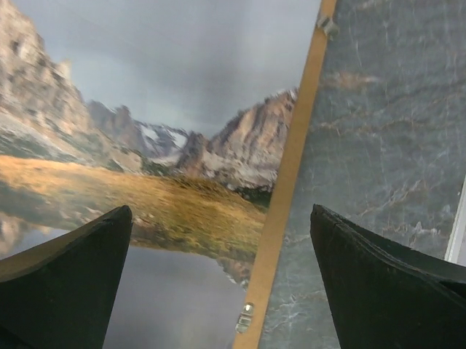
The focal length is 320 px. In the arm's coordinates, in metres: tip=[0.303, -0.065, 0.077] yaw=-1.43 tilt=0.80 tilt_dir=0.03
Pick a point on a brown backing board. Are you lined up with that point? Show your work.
Brown backing board: pixel (271, 239)
Where the gripper would land if lowered vertically: (212, 196)
Error right in the picture ~ 0.039 m
Error up in the picture ~ -0.029 m
Picture right, in the arm's axes = (cos(yaw), sin(yaw)) = (cos(-1.43), sin(-1.43)) = (0.140, -0.990)
Picture up, in the arm's axes = (-sin(yaw), cos(yaw)) = (0.990, 0.140)
Move = error right * picture right + error up * picture up = 0.039 * (0.140, -0.990) + (-0.029) * (0.990, 0.140) = (-0.023, -0.043) m
Goal = tip + move = (0.303, -0.065) + (-0.023, -0.043) = (0.280, -0.108) m
Distance to move = sqrt((-0.023)**2 + (-0.043)**2) = 0.049 m
Lined up (within 0.02 m)? 0.049 >= 0.02, so no
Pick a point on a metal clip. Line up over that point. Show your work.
Metal clip: pixel (245, 316)
Where the gripper would land if lowered vertically: (212, 196)
Error right in the picture ~ 0.023 m
Error up in the picture ~ -0.084 m
Picture right, in the arm's axes = (cos(yaw), sin(yaw)) = (cos(-1.43), sin(-1.43)) = (0.140, -0.990)
Picture up, in the arm's axes = (-sin(yaw), cos(yaw)) = (0.990, 0.140)
Move = error right * picture right + error up * picture up = 0.023 * (0.140, -0.990) + (-0.084) * (0.990, 0.140) = (-0.080, -0.035) m
Goal = tip + move = (0.303, -0.065) + (-0.080, -0.035) = (0.223, -0.100) m
Distance to move = sqrt((-0.080)**2 + (-0.035)**2) = 0.087 m
Lined up before moving (within 0.02 m)? 0.087 >= 0.02, so no
